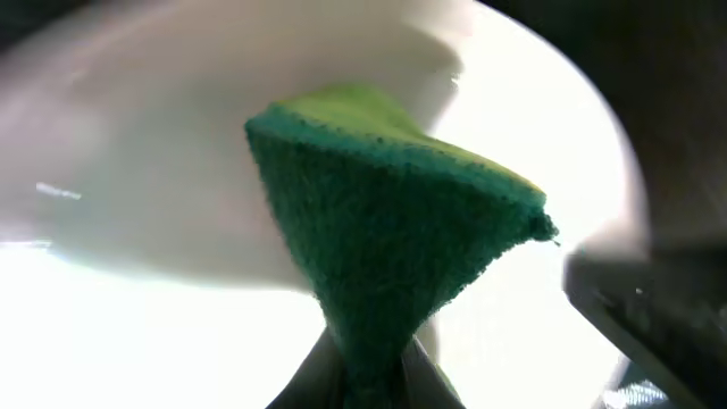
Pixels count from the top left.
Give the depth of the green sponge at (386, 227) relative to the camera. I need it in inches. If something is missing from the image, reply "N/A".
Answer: 3.2
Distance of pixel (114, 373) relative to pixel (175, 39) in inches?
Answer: 4.0
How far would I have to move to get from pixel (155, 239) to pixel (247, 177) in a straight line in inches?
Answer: 1.2
